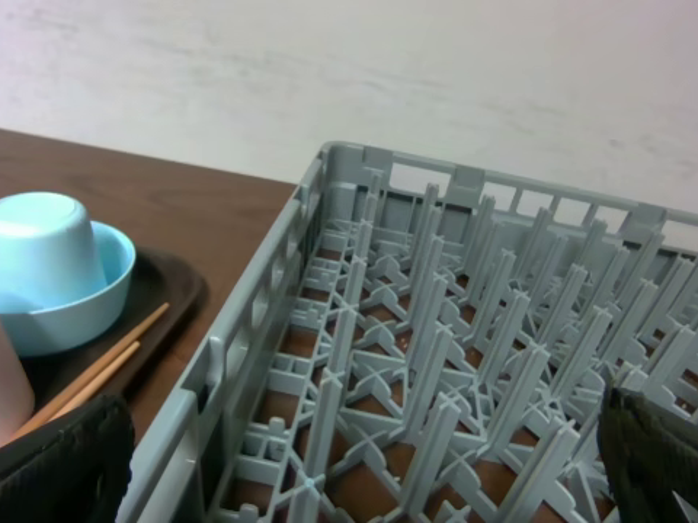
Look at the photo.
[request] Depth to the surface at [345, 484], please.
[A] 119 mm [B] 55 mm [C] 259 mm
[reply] C
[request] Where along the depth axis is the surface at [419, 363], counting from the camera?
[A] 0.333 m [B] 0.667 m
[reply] A
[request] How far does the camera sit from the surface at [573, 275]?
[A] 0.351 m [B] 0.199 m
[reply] A
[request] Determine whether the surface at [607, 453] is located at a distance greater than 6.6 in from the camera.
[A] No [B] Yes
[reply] A
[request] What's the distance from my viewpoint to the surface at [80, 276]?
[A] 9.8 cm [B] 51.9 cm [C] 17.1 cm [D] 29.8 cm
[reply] D
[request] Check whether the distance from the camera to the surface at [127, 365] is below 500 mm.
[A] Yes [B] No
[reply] A
